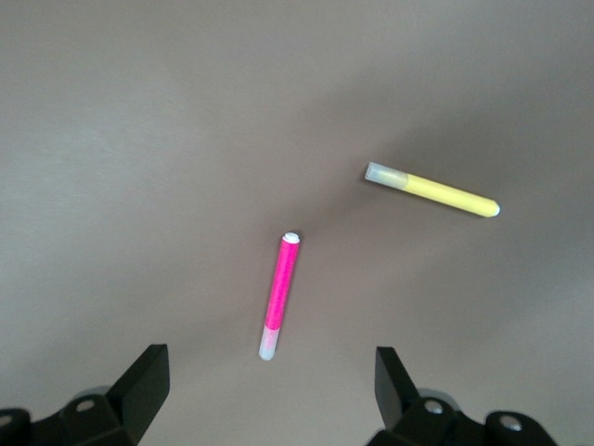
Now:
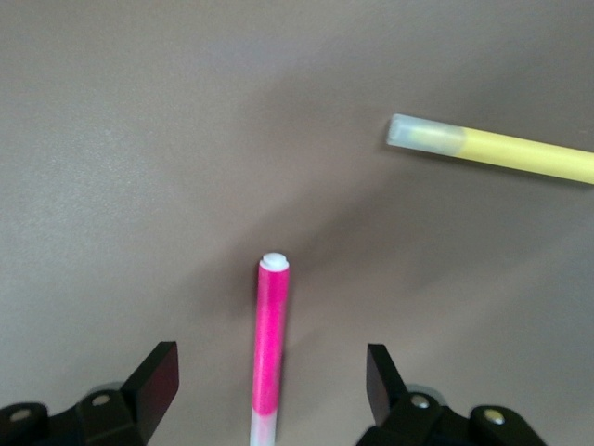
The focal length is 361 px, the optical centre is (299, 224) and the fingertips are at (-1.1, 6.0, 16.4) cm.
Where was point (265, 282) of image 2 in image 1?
[284, 249]
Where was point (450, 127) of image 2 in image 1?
[400, 173]
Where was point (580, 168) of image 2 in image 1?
[473, 205]
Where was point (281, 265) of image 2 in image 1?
[296, 239]
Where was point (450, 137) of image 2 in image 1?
[400, 179]
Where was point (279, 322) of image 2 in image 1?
[289, 273]
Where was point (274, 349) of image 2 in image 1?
[284, 290]
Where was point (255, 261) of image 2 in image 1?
[280, 235]
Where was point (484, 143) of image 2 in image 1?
[419, 184]
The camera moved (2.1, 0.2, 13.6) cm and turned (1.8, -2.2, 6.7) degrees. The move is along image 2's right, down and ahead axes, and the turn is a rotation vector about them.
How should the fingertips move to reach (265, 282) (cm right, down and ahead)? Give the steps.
In image 1: (284, 249)
Lens distortion: small
Without the rotation = (284, 249) rotated by (-1.8, 2.2, -6.7) degrees = (302, 261)
Parallax in x = 302 - 265 = 37 px
Pixels from centre = 302 - 299 = 3 px
Depth = (focal length · move right - pixels from centre · move ahead) / parallax = (361 · 2.1 - 3 · 13.6) / 37 = (758.1 - 40.8) / 37 = 717.3 / 37 = 19.4 cm
Right of the camera = (x - centre x) · depth / focal length = (265 - 299) · 19.4 / 361 = -1.8 cm
Down from the camera = (y - centre y) · depth / focal length = (282 - 224) · 19.4 / 361 = 3.1 cm
Offset = (right, down, depth) - fingertips = (-1.8, 3.1, 19.4) - (-1.1, 6.0, 16.4) = (-0.7, -2.9, 3.0) cm
Is that point where the fingertips would close? no
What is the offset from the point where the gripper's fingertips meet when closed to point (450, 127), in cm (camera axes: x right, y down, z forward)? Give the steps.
In image 1: (400, 173)
Lens distortion: small
Without the rotation = (400, 173) rotated by (-1.8, 2.2, -6.7) degrees = (409, 172)
Parallax in y = 172 - 127 = 45 px
Pixels from centre = 172 - 224 = -52 px
Depth = (focal length · move down - pixels from centre · move ahead) / parallax = (361 · 0.2 - (-52) · 13.6) / 45 = (72.2 - (-707.2)) / 45 = 779.4 / 45 = 17.3 cm
Right of the camera = (x - centre x) · depth / focal length = (450 - 299) · 17.3 / 361 = 7.2 cm
Down from the camera = (y - centre y) · depth / focal length = (127 - 224) · 17.3 / 361 = -4.6 cm
Offset = (right, down, depth) - fingertips = (7.2, -4.6, 17.3) - (-1.1, 6.0, 16.4) = (8.3, -10.6, 0.9) cm
Is that point where the fingertips would close? no
